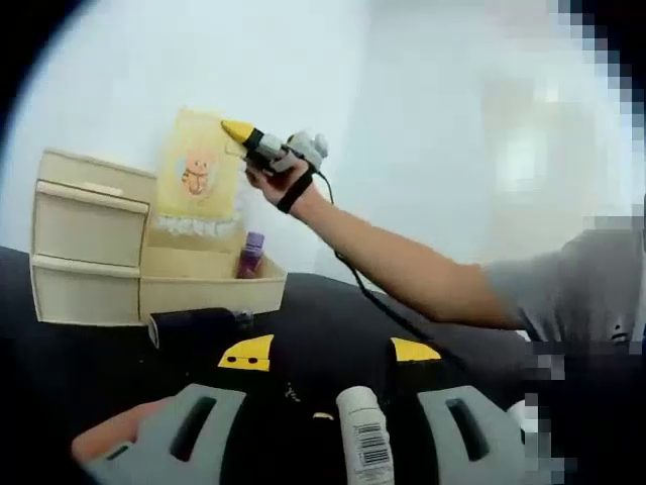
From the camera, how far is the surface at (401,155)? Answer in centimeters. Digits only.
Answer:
62.5
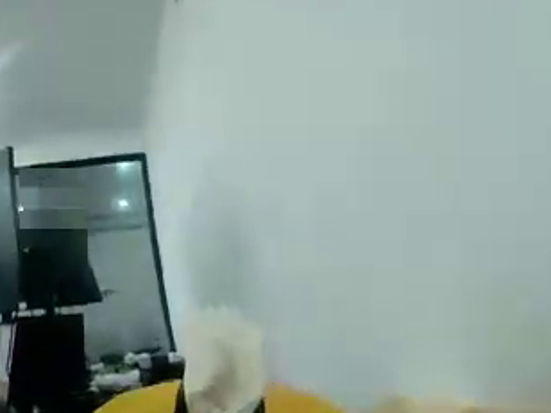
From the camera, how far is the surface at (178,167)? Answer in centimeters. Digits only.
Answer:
165.1
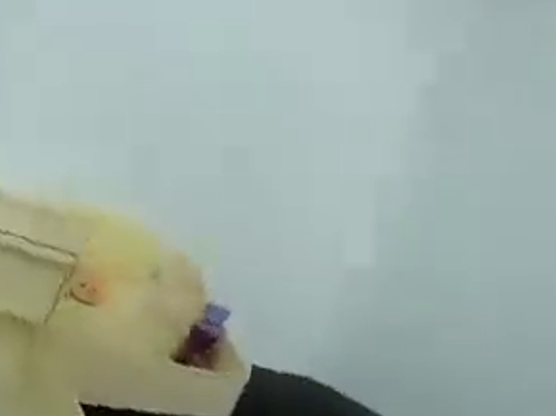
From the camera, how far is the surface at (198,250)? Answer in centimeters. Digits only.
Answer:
57.4
